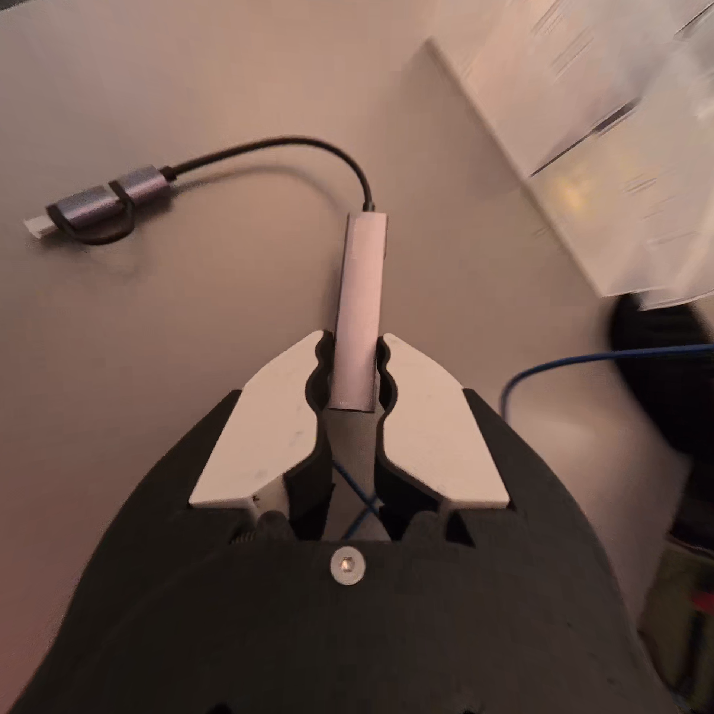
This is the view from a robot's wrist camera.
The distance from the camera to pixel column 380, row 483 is 7.5 centimeters.
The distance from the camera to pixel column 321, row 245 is 18.5 centimeters.
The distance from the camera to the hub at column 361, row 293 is 14.4 centimeters.
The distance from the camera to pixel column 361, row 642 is 4.2 centimeters.
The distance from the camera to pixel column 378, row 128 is 20.7 centimeters.
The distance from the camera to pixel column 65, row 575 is 12.7 centimeters.
